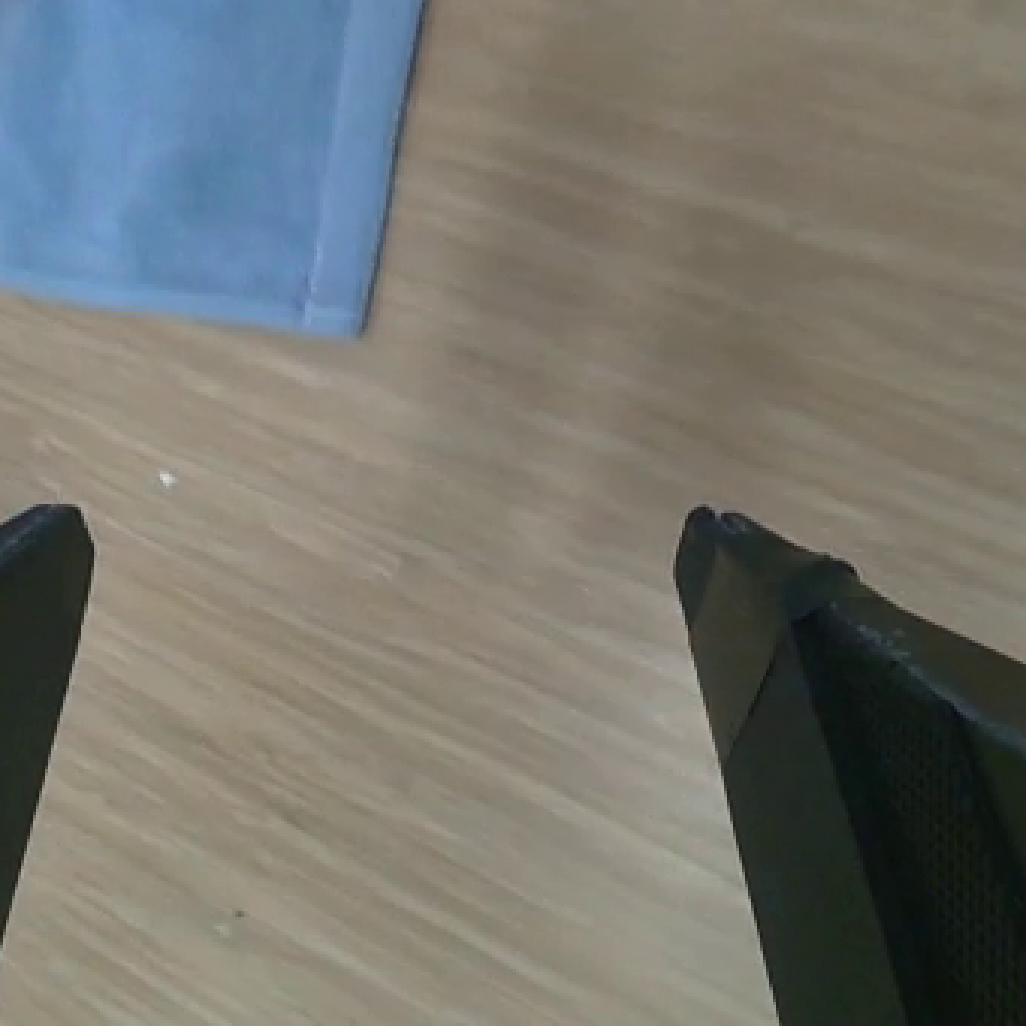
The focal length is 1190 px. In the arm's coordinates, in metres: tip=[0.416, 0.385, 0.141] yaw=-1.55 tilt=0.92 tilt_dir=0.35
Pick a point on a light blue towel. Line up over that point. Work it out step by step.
Light blue towel: pixel (158, 119)
Spot straight below the gripper: (601, 455)
Gap right in the image ≈ -0.109 m
Gap up in the image ≈ 0.079 m
Image right, in the arm's axes = (cos(yaw), sin(yaw)) = (cos(-1.55), sin(-1.55)) = (0.021, -1.000)
Image up, in the arm's axes = (-sin(yaw), cos(yaw)) = (1.000, 0.021)
Move = gap right × image right + gap up × image up = -0.109 × (0.021, -1.000) + 0.079 × (1.000, 0.021) = (0.077, 0.111) m
Goal = tip + move = (0.416, 0.385) + (0.077, 0.111) = (0.493, 0.496) m
Distance to move = √(0.077² + 0.111²) = 0.135 m
Lined up to begin with (within 0.02 m)? 0.135 ≥ 0.02, so no
